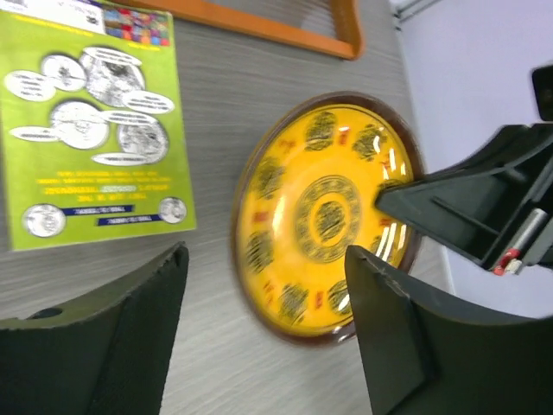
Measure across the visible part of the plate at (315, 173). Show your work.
True span ~ 14.6 cm
Opposite edges: (321, 343), (330, 93)
Apparent span = sqrt((330 - 321)**2 + (343 - 93)**2) = 250 px
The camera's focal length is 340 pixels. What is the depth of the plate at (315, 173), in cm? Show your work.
Depth = focal length * true span / apparent span = 340 * 14.6 / 250 = 19.9 cm
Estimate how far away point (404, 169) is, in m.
0.230
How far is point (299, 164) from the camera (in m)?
0.192
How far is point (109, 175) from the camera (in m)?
0.257
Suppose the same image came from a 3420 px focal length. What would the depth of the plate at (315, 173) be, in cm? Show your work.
Depth = focal length * true span / apparent span = 3420 * 14.6 / 250 = 199.7 cm
